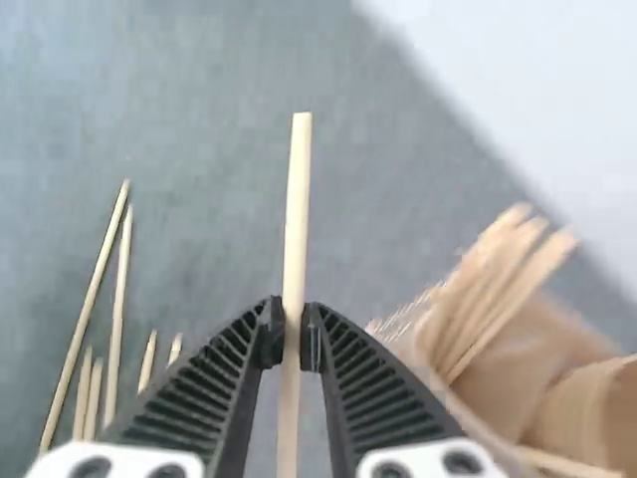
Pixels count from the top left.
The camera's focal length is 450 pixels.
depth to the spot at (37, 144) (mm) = 349
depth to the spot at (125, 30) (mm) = 399
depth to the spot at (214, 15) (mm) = 426
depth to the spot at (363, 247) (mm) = 381
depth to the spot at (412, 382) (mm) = 95
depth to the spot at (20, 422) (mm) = 283
